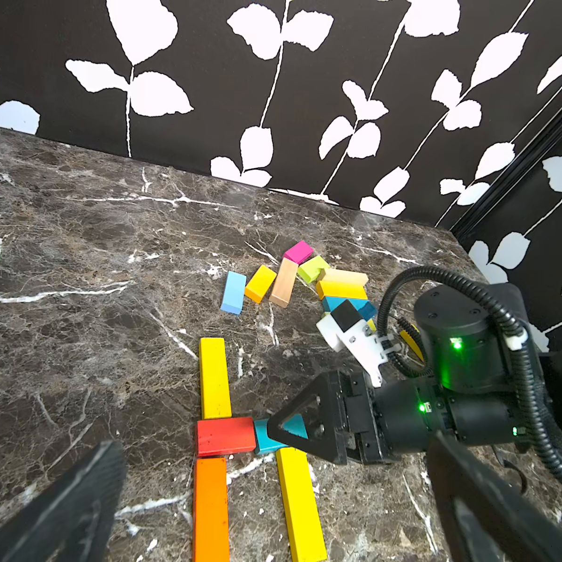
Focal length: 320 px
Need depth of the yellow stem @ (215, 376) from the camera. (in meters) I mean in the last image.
The depth is 0.359 meters.

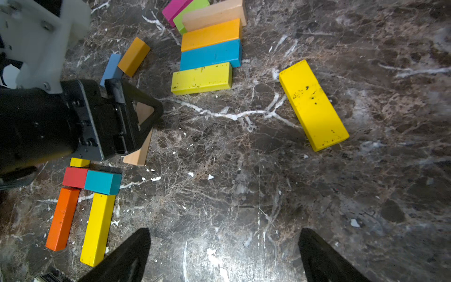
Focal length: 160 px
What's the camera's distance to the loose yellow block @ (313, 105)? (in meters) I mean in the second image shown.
It's about 0.162 meters away.

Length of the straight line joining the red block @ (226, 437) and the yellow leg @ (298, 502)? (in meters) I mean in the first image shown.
Somewhere around 0.091 meters.

